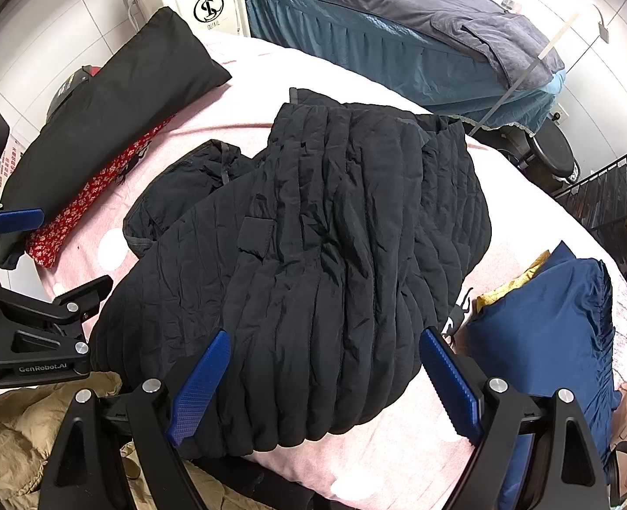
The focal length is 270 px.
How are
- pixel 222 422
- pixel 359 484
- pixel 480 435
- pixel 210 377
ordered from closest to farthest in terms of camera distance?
1. pixel 480 435
2. pixel 210 377
3. pixel 222 422
4. pixel 359 484

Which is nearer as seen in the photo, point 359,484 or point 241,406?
point 241,406

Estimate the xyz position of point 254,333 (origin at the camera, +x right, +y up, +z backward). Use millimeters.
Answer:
(-42, -55, -182)

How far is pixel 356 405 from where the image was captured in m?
0.173

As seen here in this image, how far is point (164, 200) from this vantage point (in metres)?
0.326

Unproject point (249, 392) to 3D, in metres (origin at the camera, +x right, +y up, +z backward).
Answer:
(-0.045, -0.095, -0.165)

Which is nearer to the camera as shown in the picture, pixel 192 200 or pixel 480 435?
pixel 480 435

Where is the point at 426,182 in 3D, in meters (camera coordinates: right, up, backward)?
(0.143, 0.093, -0.310)

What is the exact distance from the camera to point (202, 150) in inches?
13.64

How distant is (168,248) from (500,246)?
0.499 m

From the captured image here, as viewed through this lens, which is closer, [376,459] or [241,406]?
[241,406]

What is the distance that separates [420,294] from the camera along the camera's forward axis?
0.712 ft

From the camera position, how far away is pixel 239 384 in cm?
16.7

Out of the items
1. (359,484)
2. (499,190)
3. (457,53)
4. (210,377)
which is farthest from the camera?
(457,53)

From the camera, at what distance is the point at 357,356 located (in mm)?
171

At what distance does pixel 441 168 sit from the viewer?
312 millimetres

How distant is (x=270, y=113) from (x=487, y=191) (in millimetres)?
405

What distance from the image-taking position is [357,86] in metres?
0.448

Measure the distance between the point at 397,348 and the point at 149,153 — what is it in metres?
0.486

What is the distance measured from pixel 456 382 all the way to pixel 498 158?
0.534 metres

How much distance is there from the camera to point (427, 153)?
317 millimetres

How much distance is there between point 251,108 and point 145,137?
19.6 centimetres

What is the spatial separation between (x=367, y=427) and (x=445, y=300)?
192 millimetres
